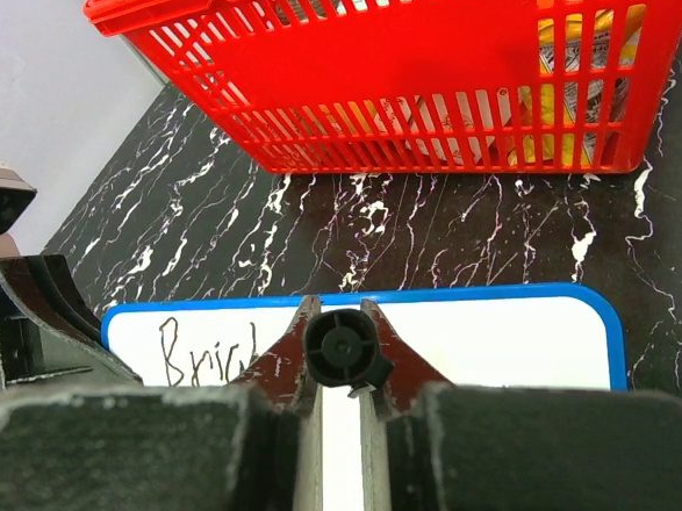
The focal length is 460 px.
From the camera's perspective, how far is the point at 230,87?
0.414 m

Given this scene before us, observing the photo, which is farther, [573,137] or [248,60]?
[248,60]

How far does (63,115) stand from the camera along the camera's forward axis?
721 mm

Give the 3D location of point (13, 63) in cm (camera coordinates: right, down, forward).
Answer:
(-47.2, -27.7, 65.9)

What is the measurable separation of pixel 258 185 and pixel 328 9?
0.280 metres

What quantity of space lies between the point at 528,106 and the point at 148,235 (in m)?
0.474

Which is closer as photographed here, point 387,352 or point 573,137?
point 387,352

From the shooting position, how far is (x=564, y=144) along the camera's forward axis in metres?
0.346

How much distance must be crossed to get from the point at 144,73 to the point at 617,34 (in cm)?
79.7

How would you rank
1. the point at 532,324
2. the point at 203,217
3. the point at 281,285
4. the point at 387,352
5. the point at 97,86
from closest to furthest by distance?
the point at 387,352 < the point at 532,324 < the point at 281,285 < the point at 203,217 < the point at 97,86

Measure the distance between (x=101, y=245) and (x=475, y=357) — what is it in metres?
0.574

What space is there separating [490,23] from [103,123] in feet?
2.330

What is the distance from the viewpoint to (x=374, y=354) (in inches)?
3.42

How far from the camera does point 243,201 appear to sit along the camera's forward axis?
1.795 feet

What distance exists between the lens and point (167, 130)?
2.395ft

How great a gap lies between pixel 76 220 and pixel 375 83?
1.825 ft

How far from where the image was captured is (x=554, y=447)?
0.032m

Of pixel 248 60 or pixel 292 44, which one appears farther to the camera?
pixel 248 60

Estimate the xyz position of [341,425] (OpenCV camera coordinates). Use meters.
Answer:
(0.000, 0.087, 0.232)

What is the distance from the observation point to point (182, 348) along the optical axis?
27.8 cm

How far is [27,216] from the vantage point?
2.261ft

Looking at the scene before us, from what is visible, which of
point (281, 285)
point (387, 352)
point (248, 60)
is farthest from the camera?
point (281, 285)

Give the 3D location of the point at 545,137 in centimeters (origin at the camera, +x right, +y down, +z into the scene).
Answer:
(15.9, -9.2, 34.9)
